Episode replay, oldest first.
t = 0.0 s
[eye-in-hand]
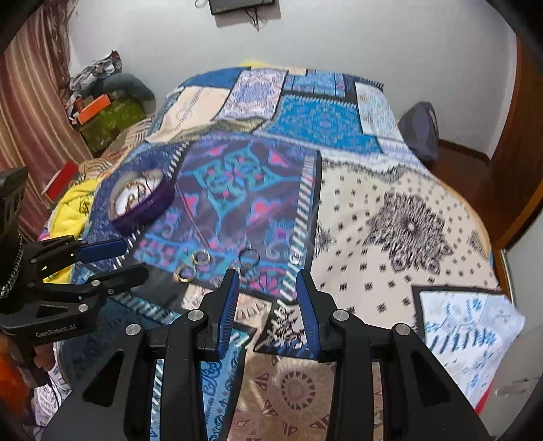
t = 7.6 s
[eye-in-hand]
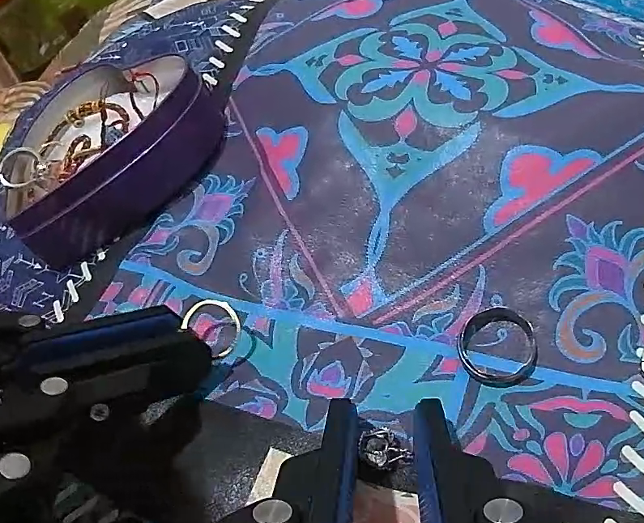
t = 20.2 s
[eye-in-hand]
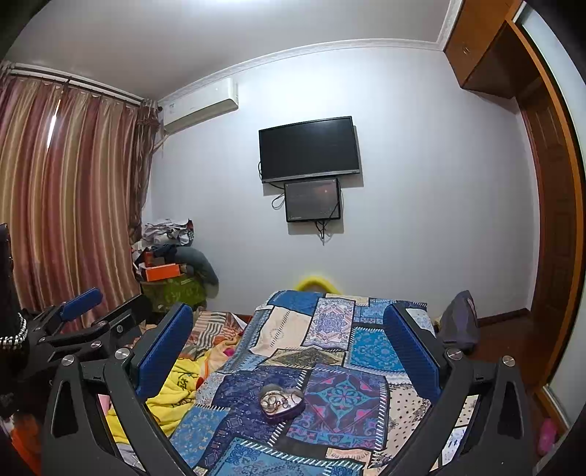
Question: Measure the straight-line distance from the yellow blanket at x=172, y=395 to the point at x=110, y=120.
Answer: 2368 millimeters

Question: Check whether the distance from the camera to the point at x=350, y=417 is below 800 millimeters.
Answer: yes

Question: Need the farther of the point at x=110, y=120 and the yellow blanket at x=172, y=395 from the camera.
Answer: the point at x=110, y=120

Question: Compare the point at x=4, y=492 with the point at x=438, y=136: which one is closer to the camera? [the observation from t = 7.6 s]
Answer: the point at x=4, y=492

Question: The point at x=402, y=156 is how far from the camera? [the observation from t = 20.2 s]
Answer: 1413 millimeters

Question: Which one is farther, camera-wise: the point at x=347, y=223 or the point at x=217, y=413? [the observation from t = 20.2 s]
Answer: the point at x=347, y=223

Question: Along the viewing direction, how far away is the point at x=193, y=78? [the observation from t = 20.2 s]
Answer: 1763 millimeters

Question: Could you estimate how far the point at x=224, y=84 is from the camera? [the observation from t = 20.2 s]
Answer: 1614 millimeters

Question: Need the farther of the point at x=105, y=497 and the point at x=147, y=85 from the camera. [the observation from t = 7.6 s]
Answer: the point at x=147, y=85

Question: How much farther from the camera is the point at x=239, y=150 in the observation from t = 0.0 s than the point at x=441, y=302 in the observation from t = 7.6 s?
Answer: 145 millimeters

